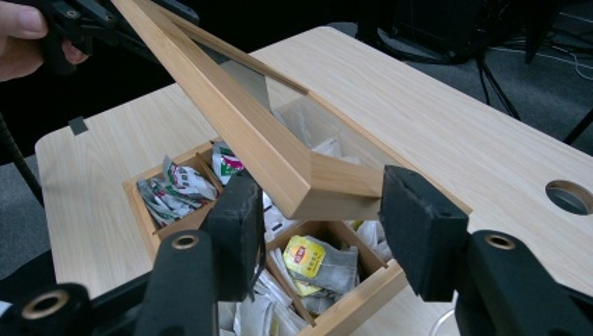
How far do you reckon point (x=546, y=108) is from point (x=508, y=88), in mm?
188 mm.
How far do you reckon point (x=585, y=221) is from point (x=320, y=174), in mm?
391 mm.
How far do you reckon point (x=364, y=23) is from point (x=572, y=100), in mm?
1037 mm.
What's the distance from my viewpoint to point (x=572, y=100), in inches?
54.9 in.
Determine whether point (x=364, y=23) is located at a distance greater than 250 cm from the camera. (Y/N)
N.
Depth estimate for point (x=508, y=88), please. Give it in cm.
148.7 cm.
